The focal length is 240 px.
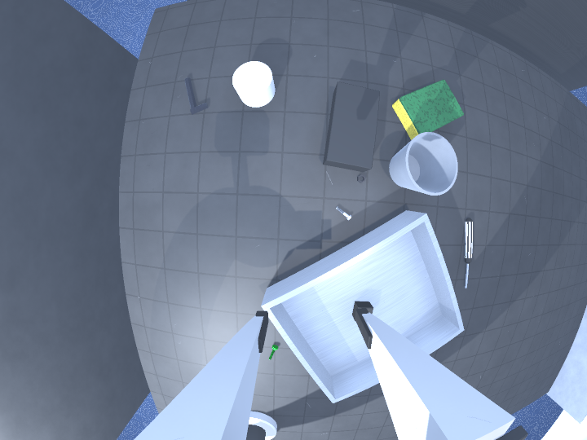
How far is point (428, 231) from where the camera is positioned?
26.2 centimetres

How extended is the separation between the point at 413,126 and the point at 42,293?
664mm

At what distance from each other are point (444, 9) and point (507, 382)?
952mm

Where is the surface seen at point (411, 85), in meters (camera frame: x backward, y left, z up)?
(-0.300, -0.177, 0.203)

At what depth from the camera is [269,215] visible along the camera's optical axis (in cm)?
32.1

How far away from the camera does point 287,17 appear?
0.954 ft

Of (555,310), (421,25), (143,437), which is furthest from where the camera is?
(555,310)

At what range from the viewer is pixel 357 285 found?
0.326 meters

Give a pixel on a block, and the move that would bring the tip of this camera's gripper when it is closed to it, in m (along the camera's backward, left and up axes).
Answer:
(362, 305), offset (-0.157, -0.082, -0.052)

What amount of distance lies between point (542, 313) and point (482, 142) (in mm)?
458

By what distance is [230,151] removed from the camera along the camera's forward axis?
0.314 m

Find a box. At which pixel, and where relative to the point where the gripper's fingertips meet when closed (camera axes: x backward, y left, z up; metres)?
[352, 128], offset (-0.111, -0.057, 0.174)

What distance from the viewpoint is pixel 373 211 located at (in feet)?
1.047

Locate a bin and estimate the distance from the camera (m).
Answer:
[379,279], 0.325 m

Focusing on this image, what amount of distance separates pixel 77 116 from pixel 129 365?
64.4cm

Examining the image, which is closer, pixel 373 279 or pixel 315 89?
pixel 315 89

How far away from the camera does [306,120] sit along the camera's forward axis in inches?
12.14

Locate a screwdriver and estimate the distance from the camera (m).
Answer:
(468, 244), 0.312 m

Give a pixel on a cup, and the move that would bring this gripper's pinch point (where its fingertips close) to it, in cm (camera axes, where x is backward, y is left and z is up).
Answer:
[425,165], offset (-13.6, -16.7, 14.0)

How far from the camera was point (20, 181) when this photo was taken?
0.213m

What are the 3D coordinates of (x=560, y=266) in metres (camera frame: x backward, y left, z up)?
(-0.325, -0.642, -0.113)

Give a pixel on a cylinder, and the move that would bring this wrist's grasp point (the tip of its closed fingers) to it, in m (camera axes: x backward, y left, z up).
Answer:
[254, 83], offset (-0.103, 0.059, 0.230)

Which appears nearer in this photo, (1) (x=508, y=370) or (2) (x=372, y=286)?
(2) (x=372, y=286)
